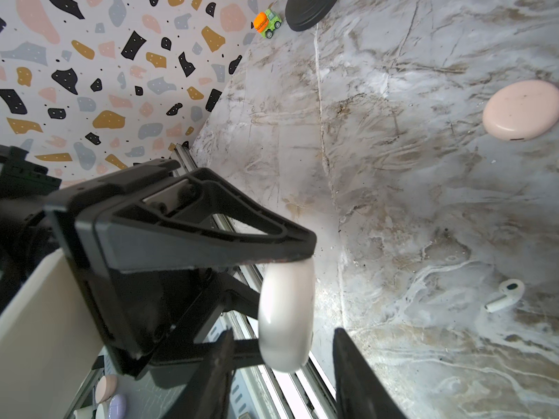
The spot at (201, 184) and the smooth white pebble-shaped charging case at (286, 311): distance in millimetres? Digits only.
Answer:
76
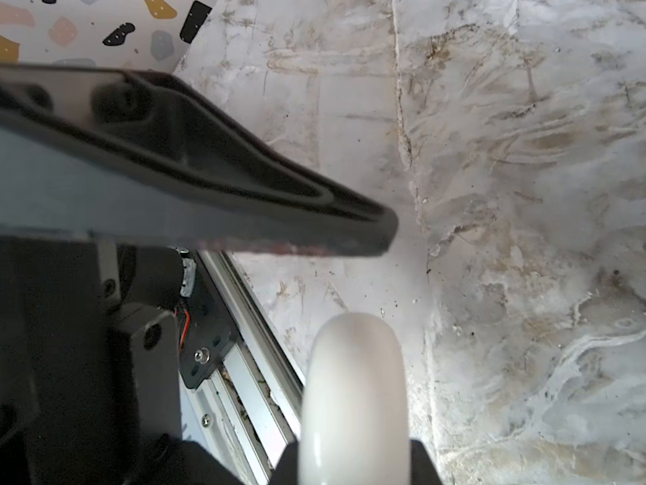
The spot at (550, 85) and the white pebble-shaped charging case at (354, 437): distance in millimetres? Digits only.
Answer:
267
